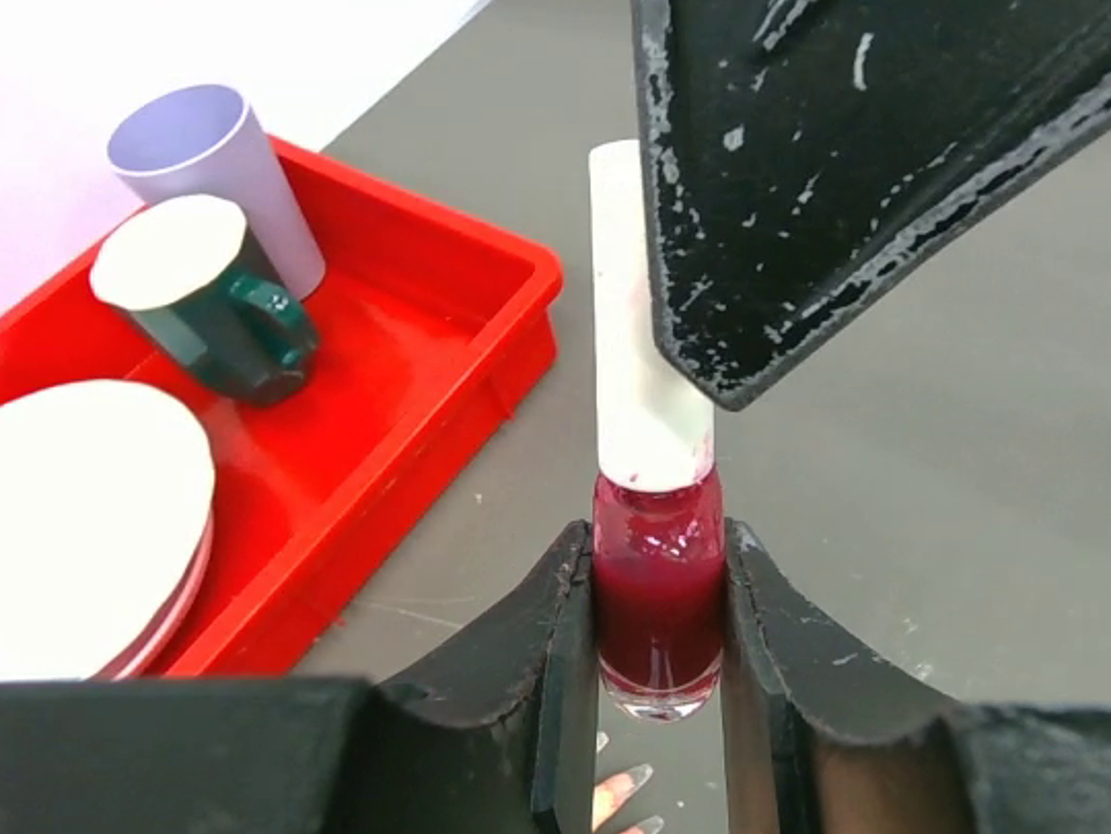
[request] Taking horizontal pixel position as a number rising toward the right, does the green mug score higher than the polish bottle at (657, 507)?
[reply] No.
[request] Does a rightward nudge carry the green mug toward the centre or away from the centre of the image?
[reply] Toward the centre.
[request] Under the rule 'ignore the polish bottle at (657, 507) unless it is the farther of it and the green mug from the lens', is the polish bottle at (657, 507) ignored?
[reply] Yes.
